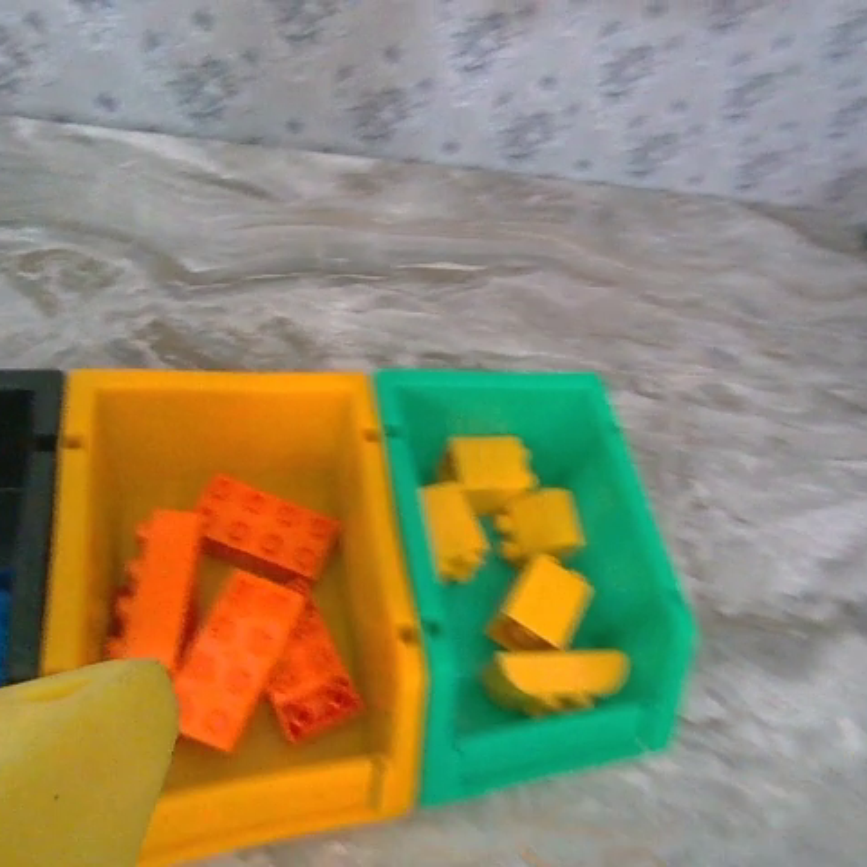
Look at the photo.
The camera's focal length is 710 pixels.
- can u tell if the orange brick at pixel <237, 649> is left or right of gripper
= left
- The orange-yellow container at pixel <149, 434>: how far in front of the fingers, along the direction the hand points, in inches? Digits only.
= 8.0
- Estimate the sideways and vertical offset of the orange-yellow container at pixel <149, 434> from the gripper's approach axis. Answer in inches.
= left: 6.4; down: 2.3
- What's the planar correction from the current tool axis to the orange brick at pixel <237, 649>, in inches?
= left: 4.4; down: 4.8
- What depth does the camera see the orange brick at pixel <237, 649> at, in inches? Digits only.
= 10.9
